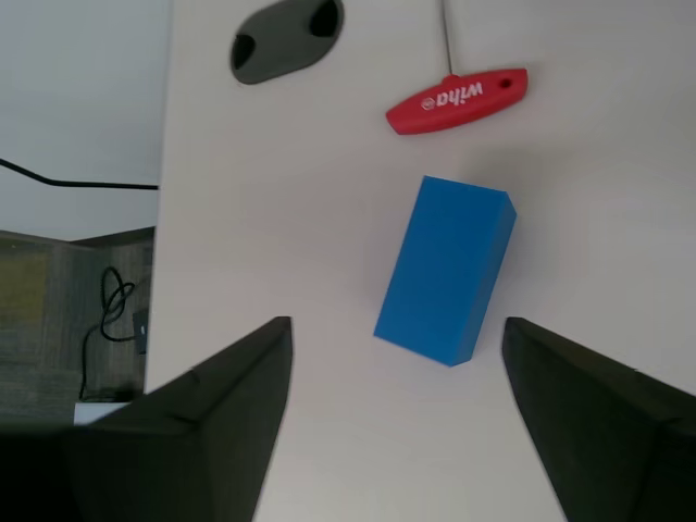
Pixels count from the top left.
Point 642,323 appears at a camera distance of 198 mm.
Point 573,298 is at a depth of 213 mm.
From where the picture was taken, point 337,425 is about 257 mm away.
Point 247,291 has a depth from the camera of 302 mm.
